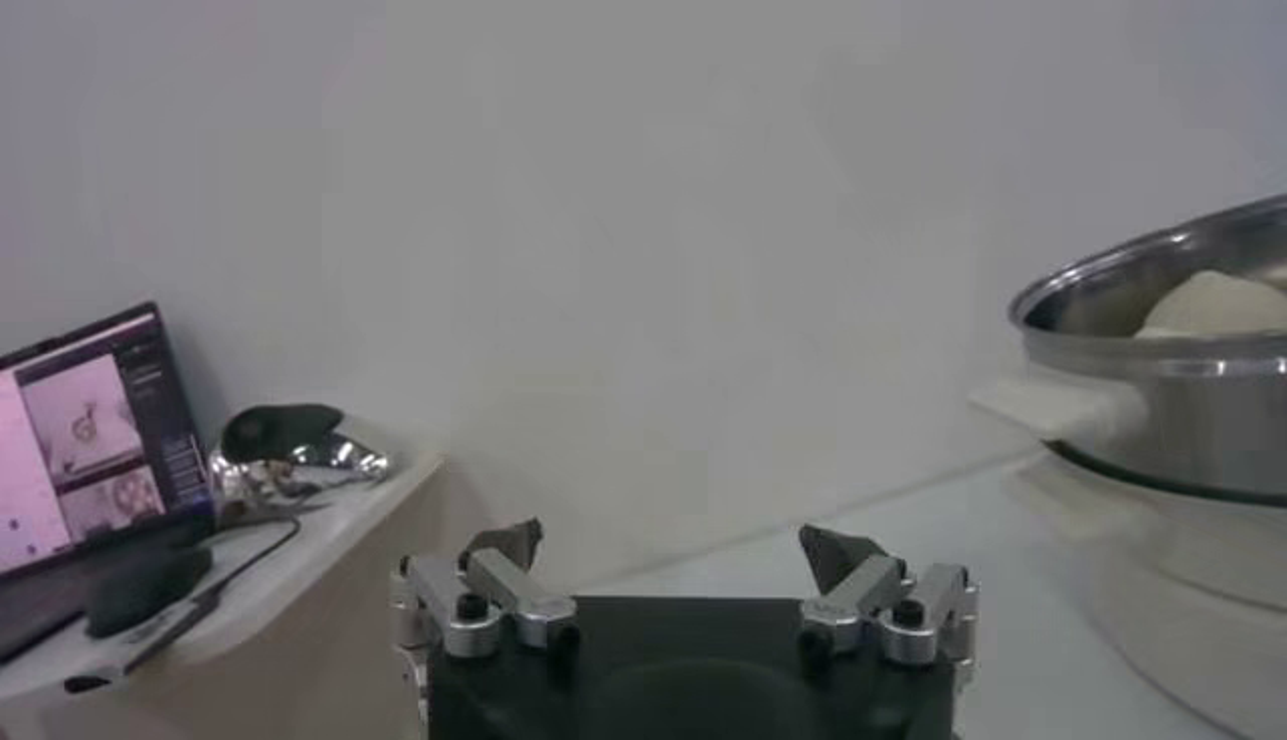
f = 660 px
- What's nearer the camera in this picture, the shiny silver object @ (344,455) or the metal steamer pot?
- the metal steamer pot
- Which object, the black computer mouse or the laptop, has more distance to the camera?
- the laptop
